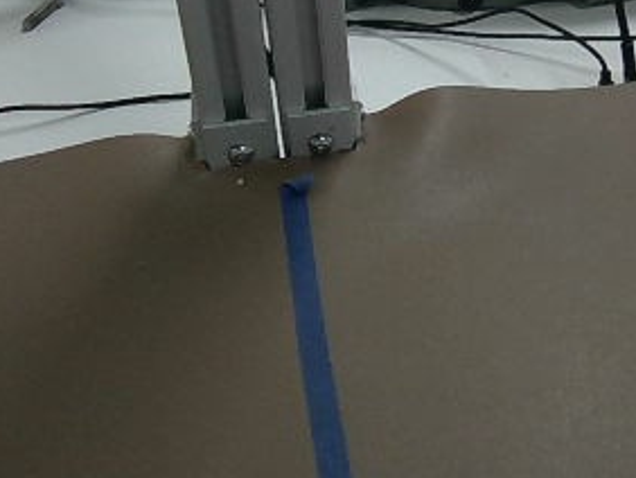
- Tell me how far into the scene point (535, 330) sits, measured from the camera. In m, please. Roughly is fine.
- I'd estimate 0.37 metres.
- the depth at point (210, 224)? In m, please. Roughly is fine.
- Point (210, 224) sits about 0.42 metres away.
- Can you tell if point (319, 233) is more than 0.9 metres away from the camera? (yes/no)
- No
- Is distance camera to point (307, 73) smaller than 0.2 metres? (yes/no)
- No
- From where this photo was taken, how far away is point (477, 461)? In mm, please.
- Point (477, 461) sits about 329 millimetres away.
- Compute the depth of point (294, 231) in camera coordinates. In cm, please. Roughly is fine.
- It's roughly 41 centimetres from the lens.
